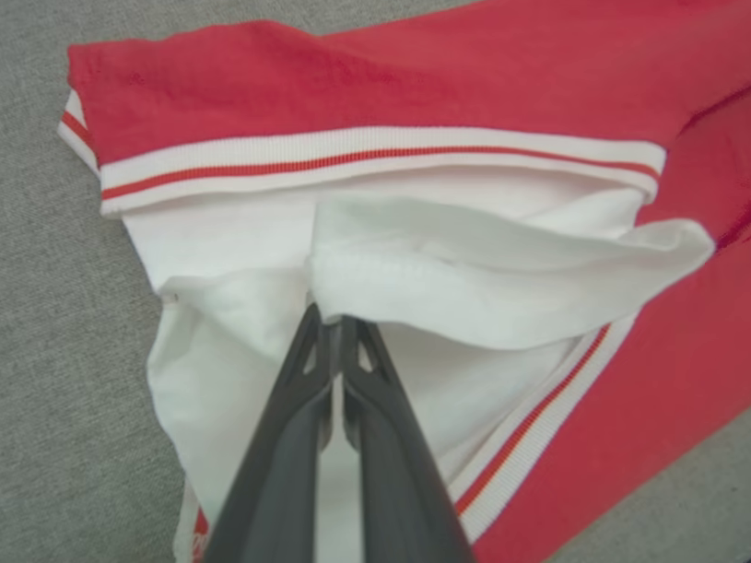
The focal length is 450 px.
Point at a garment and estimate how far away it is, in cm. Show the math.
Position in the image: (471, 169)
Opposite edges: (478, 2), (553, 549)
Span in the image = √((553 − 478)² + (549 − 2)²) = 552 px
Actual span ≈ 19.3 cm
Distance from the camera = focal length × actual span ÷ span in the image = 450 × 19.3 ÷ 552 = 15.7 cm
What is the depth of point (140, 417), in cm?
13.4
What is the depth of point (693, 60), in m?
0.158
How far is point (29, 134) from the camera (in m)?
0.153
